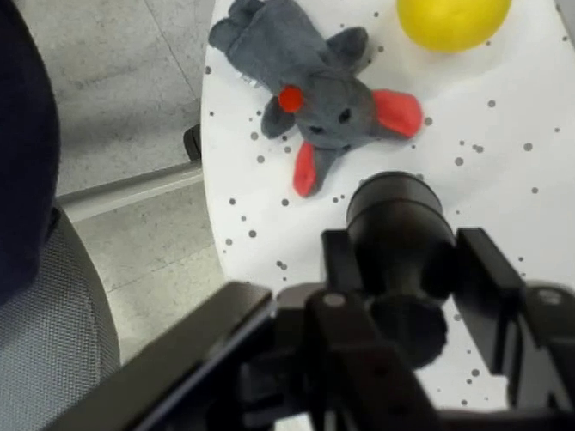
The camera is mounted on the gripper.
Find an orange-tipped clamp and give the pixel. not in the image
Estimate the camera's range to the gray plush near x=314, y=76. around 0.201 metres
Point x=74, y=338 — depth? around 0.428 metres
